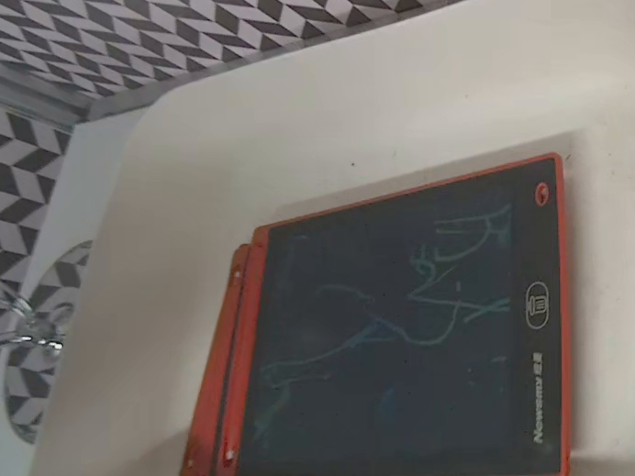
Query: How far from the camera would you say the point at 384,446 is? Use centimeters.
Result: Approx. 33.9 cm.
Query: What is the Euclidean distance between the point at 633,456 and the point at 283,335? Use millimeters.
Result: Approx. 224 mm.
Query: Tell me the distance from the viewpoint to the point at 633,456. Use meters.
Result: Approx. 0.254 m.
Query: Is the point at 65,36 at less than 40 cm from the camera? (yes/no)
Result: No.
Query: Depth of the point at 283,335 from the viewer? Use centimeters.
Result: Approx. 41.5 cm.
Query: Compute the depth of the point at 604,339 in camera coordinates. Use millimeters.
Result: Approx. 275 mm.
